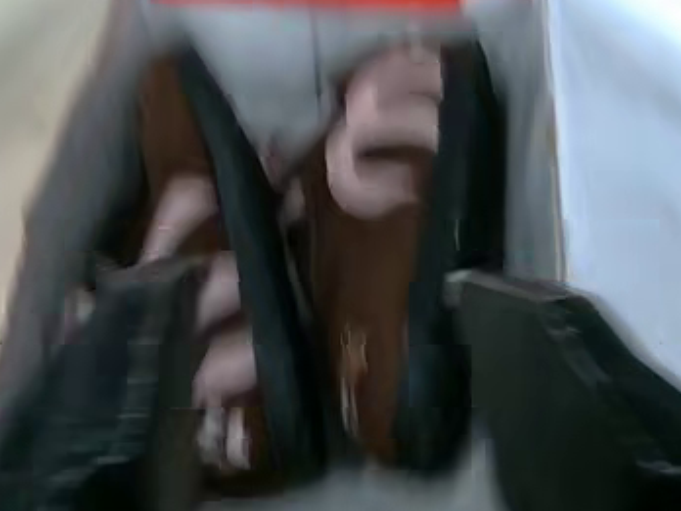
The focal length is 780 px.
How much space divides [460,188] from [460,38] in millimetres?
77

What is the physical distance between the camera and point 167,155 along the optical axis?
251 mm

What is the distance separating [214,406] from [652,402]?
6.42 inches

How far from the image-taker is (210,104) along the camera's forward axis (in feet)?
0.85

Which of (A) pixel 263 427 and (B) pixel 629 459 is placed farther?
(A) pixel 263 427

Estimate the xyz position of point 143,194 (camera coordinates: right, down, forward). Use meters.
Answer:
(-0.070, -0.022, 0.270)

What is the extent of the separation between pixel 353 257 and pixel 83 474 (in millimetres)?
180

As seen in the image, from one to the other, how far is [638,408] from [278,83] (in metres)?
0.26

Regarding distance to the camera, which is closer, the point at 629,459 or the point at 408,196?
the point at 629,459

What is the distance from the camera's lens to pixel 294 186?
10.67 inches

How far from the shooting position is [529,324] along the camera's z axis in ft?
0.28

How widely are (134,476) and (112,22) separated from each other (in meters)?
0.22

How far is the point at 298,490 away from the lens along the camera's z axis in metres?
0.24

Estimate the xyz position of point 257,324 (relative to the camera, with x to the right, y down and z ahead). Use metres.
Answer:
(-0.024, 0.020, 0.223)

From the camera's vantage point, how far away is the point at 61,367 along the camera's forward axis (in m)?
0.07

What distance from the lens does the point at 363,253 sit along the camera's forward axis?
238 mm

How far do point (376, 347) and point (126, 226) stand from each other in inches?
3.99

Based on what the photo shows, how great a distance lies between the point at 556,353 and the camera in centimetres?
7.9

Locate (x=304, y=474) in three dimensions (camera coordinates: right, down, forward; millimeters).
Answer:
(-11, 65, 230)

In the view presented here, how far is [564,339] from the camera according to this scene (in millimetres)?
79

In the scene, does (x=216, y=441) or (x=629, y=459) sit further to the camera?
(x=216, y=441)
